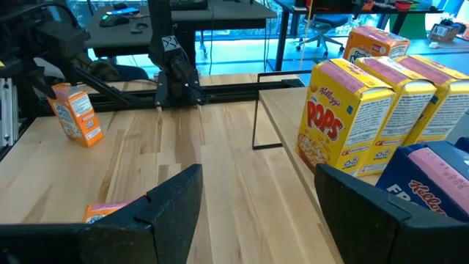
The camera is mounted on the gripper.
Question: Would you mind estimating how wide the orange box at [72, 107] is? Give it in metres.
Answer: 0.076m

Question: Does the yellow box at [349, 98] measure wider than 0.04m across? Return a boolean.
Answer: True

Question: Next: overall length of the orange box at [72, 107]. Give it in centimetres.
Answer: 13.8cm

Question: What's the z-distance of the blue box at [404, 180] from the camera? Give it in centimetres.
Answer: 14.6cm

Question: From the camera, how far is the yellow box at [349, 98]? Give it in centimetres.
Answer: 21.1cm

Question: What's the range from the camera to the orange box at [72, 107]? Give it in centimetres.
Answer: 46.4cm

